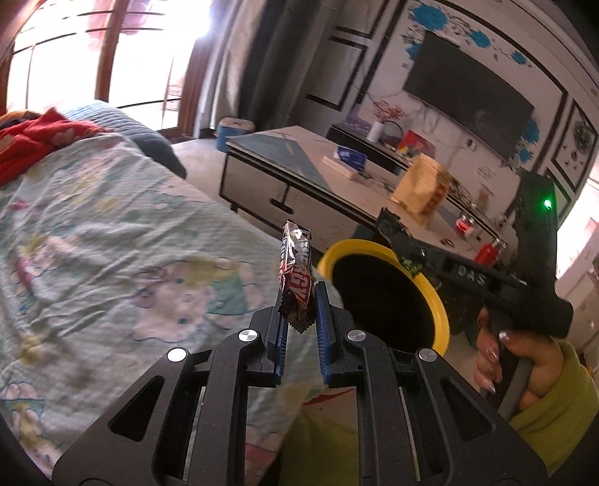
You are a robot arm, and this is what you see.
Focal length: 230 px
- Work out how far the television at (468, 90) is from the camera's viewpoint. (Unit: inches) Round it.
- Roughly 53 in
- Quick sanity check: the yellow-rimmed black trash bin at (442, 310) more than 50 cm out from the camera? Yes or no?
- No
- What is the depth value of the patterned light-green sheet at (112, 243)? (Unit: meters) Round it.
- Roughly 0.19 m
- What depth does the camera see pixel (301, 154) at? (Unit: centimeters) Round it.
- Roughly 97 cm
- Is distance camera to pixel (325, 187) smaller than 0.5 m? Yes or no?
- No
